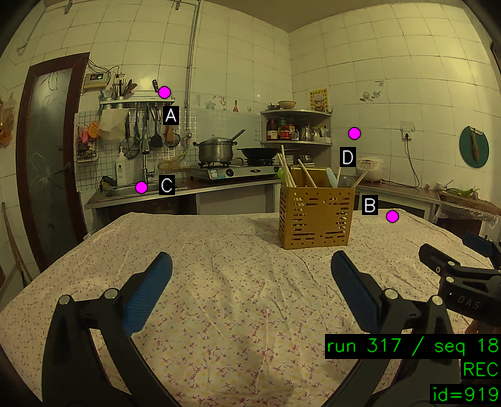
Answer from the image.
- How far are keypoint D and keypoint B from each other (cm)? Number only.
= 139.0
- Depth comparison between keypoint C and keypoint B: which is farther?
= keypoint C
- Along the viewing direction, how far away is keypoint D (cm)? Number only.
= 161.4
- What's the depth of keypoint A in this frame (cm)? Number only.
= 126.7
